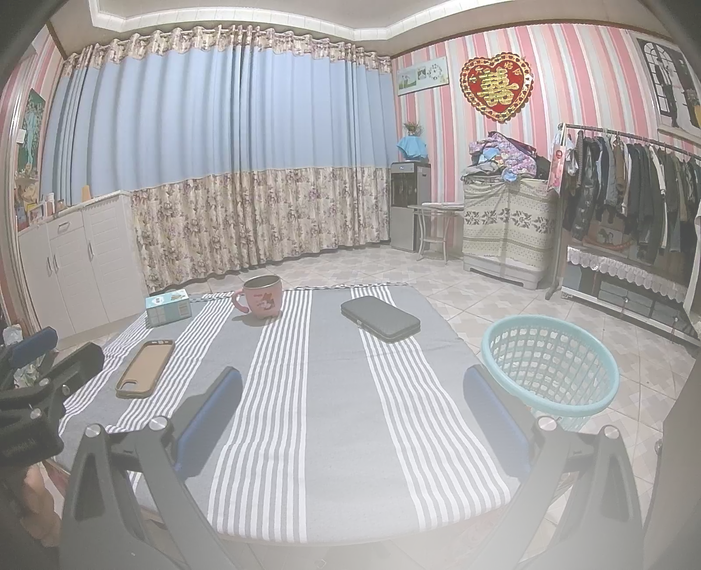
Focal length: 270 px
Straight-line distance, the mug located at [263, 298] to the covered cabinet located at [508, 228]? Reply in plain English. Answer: Roughly 2.00 m.
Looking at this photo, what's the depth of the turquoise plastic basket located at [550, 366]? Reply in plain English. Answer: That's 0.41 m.
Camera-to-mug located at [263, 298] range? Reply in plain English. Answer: 0.50 m or so.
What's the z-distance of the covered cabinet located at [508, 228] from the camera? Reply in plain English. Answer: Approximately 1.84 m.
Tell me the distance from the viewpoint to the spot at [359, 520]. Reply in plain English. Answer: Maybe 0.16 m.
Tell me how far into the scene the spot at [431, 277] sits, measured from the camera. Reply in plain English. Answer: It's 2.15 m away.
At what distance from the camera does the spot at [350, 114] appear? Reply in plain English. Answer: Roughly 2.59 m from the viewpoint.
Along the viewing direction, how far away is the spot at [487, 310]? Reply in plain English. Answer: Estimated at 1.55 m.
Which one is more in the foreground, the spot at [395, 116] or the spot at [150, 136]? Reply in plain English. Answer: The nearer one is the spot at [150, 136].
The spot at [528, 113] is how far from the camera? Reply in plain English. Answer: I'd estimate 1.69 m.
